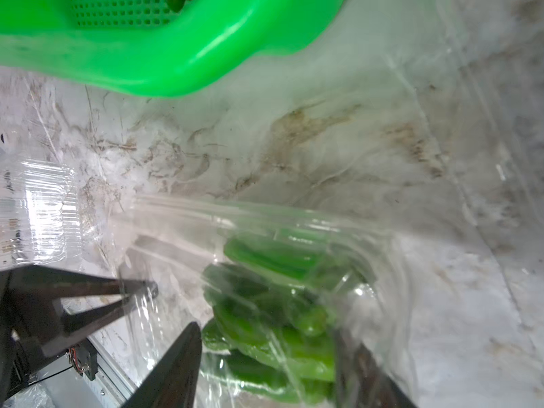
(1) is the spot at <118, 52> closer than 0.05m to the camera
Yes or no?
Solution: No
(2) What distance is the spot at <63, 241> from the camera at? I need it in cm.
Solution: 37.6
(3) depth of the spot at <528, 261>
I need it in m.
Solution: 0.104
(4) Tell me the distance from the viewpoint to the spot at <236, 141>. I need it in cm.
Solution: 16.8
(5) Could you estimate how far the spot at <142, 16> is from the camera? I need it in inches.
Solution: 7.3
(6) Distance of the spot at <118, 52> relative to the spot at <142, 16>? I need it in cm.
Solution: 17.3
